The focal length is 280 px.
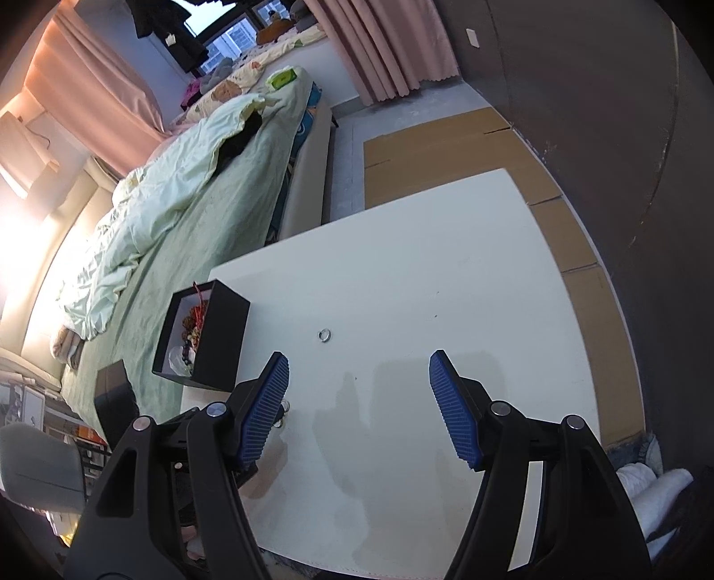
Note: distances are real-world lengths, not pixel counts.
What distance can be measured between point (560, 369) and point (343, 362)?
0.576 ft

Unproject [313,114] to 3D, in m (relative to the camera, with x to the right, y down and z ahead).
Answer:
(-0.199, -0.782, 1.067)

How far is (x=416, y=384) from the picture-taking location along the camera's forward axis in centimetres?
19.5

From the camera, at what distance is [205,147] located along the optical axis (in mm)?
662

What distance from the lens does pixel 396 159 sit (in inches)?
42.11

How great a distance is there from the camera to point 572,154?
20.20 inches

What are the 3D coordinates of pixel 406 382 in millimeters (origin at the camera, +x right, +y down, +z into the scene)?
(37, 74, 200)

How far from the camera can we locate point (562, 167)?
23.70 inches

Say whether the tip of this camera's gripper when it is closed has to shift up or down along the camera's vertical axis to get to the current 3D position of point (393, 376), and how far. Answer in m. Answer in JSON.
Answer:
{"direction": "down", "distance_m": 0.034}

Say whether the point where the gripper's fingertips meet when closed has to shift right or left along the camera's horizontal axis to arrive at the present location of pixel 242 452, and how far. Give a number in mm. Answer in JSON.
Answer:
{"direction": "left", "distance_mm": 33}

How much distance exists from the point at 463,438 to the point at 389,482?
133mm

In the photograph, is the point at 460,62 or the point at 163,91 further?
the point at 163,91

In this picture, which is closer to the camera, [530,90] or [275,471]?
[275,471]

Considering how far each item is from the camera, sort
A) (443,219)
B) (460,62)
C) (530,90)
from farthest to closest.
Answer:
1. (460,62)
2. (530,90)
3. (443,219)

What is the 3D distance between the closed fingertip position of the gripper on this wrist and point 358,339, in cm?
10.8

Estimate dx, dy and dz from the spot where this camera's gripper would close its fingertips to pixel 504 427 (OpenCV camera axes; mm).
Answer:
(41, 4, -66)

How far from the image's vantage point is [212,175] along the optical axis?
2.184 ft

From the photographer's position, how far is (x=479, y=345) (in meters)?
0.19

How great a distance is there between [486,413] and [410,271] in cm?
18.3

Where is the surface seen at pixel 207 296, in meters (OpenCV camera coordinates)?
(-0.189, 0.012, 0.310)

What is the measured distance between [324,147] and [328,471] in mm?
1214

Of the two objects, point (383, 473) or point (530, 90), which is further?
point (530, 90)

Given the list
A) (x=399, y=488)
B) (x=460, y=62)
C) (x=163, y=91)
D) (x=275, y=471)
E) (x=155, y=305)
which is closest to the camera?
(x=399, y=488)

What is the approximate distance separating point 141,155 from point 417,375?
96.35 inches

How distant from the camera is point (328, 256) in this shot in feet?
0.99

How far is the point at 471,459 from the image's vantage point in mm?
64

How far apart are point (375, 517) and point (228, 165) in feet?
2.76
